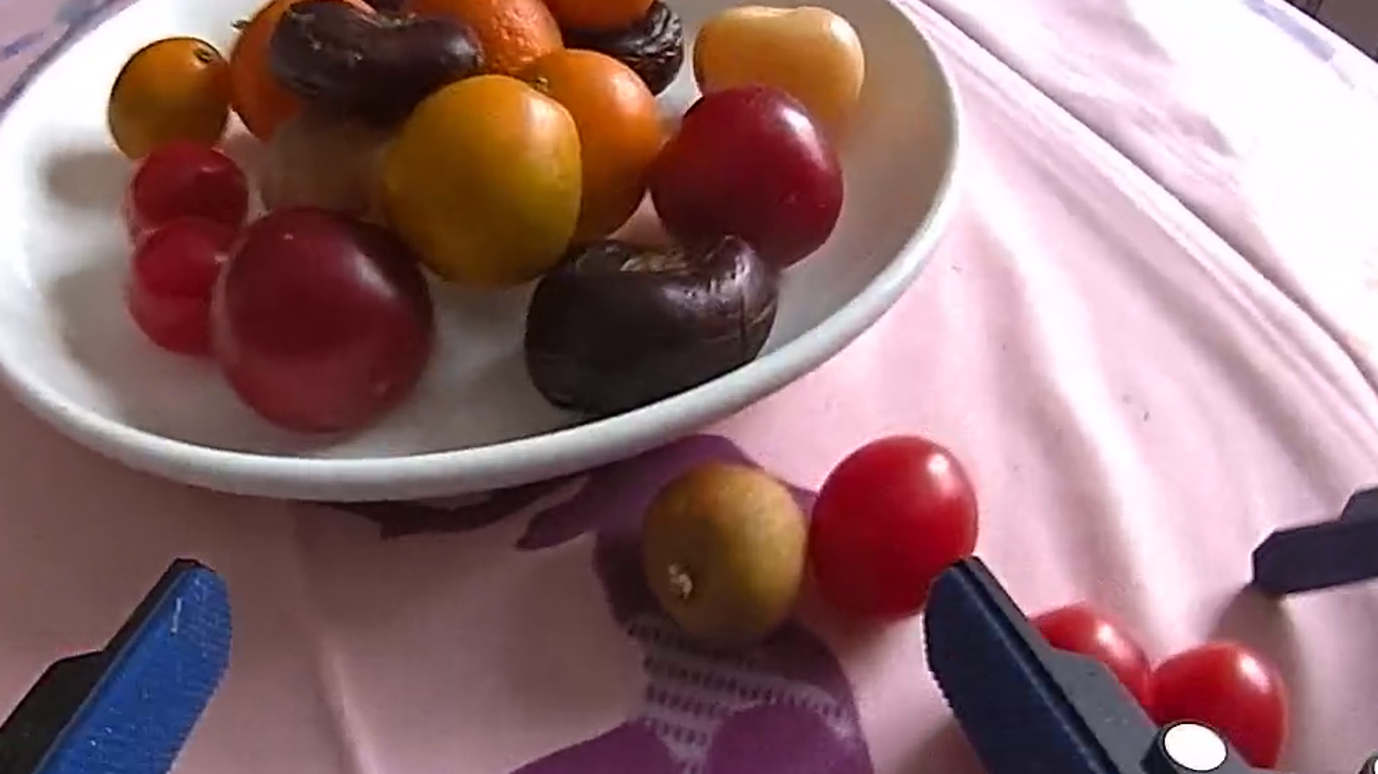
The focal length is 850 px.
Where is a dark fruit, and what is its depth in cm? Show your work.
Location: (629, 323)
Edges: (524, 329), (771, 324)
Span in pixels = √((771 − 524)² + (329 − 324)²) = 247 px
Actual span ≈ 4.1 cm
Distance = focal length × actual span ÷ span in pixels = 850 × 4.1 ÷ 247 = 14.1 cm
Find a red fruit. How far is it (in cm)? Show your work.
Location: (744, 166)
Edges: (664, 149), (842, 194)
Span in pixels = √((842 − 664)² + (194 − 149)²) = 184 px
Actual span ≈ 3.7 cm
Distance = focal length × actual span ÷ span in pixels = 850 × 3.7 ÷ 184 = 17.1 cm
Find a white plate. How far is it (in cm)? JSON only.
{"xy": [36, 229], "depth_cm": 18.4}
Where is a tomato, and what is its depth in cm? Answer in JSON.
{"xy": [899, 510], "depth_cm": 12.4}
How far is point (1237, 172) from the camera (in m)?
0.213
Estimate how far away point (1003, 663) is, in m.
0.085
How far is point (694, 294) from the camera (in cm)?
13.6
